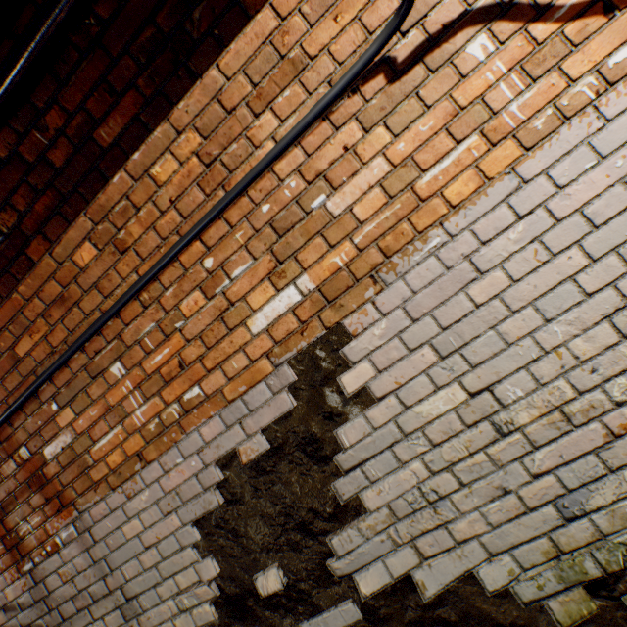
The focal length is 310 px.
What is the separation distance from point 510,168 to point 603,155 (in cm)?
29

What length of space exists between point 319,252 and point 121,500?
1760 mm

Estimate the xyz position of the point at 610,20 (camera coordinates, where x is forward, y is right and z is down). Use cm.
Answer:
(108, 102, -101)

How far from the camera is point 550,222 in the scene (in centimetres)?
116

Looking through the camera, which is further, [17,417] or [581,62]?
[17,417]

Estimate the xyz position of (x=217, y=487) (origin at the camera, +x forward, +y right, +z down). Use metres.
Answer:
(1.58, -0.48, 0.88)

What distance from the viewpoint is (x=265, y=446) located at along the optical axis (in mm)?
1482

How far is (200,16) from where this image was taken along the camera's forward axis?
1277mm

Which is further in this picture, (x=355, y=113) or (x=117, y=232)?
(x=117, y=232)

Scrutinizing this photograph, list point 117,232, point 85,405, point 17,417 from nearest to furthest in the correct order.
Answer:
point 117,232
point 85,405
point 17,417

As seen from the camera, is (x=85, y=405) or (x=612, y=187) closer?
(x=612, y=187)

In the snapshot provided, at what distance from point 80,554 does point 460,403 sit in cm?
233

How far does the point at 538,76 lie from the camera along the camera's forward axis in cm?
114

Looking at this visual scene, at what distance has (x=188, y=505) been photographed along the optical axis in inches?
64.1

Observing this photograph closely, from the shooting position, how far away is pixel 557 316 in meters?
1.16

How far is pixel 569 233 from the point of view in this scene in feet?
3.74

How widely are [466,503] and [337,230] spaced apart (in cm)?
124

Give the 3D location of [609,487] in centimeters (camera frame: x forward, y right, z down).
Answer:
(113, 107, 63)

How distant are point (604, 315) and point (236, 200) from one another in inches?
60.3

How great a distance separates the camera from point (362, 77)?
50.1 inches

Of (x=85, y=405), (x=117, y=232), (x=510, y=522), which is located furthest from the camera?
(x=85, y=405)

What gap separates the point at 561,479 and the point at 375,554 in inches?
31.9

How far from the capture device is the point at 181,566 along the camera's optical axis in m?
1.66
